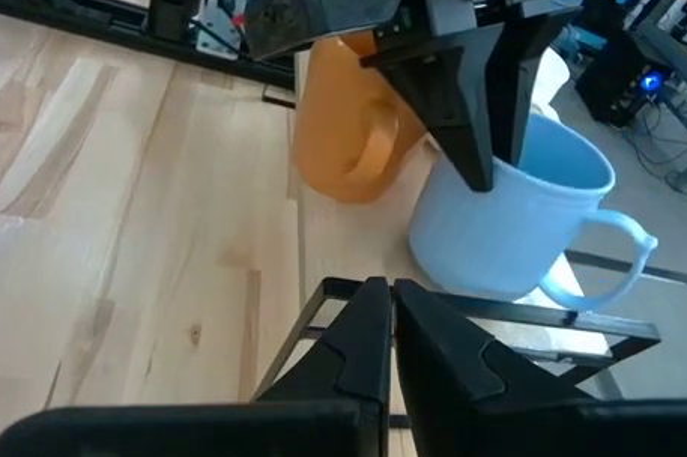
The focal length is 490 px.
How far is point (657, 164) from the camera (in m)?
3.121
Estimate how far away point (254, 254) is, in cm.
44.1
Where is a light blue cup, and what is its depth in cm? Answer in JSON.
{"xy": [489, 238], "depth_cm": 24.2}
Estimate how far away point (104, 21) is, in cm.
56.4
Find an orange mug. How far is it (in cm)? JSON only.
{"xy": [360, 128], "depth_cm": 26.6}
